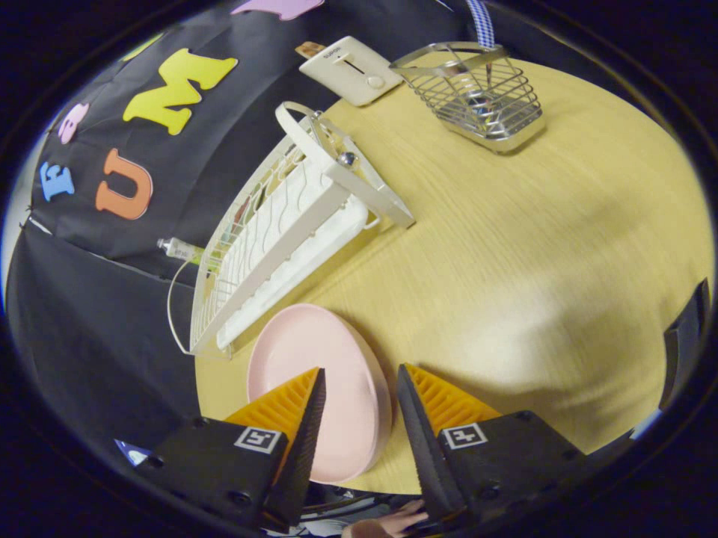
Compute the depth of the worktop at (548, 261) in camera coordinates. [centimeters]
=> roughly 10.0 centimeters
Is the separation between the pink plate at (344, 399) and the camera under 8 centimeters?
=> no
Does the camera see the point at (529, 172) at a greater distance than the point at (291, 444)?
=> yes
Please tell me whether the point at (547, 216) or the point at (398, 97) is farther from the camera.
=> the point at (398, 97)
